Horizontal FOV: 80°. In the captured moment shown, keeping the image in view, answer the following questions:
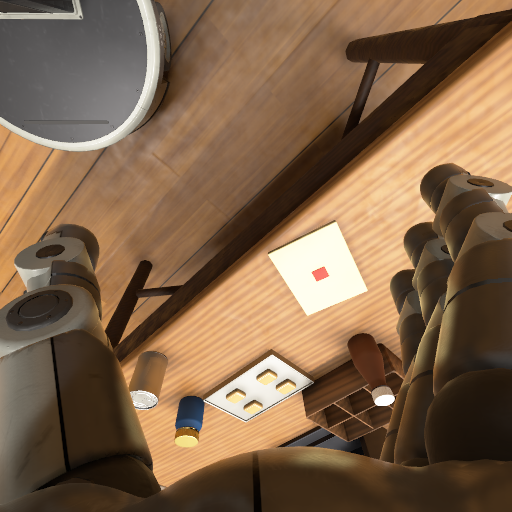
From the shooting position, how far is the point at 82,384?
0.241ft

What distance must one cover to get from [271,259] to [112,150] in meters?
1.001

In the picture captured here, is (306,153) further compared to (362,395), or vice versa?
(306,153)

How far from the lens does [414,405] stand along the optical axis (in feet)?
0.256

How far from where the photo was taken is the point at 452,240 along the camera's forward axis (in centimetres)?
10.0

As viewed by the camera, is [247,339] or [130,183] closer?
[247,339]

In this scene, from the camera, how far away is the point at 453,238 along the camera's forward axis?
10.0cm

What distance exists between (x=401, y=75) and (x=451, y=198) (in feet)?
4.049

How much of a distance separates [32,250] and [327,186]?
1.309 ft

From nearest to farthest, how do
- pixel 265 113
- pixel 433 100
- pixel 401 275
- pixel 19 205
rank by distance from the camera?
pixel 401 275 < pixel 433 100 < pixel 265 113 < pixel 19 205

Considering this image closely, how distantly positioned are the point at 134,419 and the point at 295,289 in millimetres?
472

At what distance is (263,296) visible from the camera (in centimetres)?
55.3

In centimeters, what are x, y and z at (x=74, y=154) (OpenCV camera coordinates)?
(-71.6, -40.0, 119.4)

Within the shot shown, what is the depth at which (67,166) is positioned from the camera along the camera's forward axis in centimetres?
121.9

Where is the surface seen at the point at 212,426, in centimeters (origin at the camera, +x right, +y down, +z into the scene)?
(-11.3, 44.2, 78.6)

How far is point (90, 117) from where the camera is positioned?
88.8 centimetres

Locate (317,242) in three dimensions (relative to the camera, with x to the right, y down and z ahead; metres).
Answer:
(0.098, -0.022, 0.485)

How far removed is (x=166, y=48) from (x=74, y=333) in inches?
45.80

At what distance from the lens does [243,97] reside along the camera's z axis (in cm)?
110.6

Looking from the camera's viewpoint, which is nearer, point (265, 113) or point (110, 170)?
point (265, 113)

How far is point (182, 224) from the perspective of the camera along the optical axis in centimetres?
137.6

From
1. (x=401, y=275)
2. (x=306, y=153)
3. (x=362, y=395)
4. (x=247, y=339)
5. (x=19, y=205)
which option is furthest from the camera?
(x=19, y=205)

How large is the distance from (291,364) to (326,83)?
977 mm
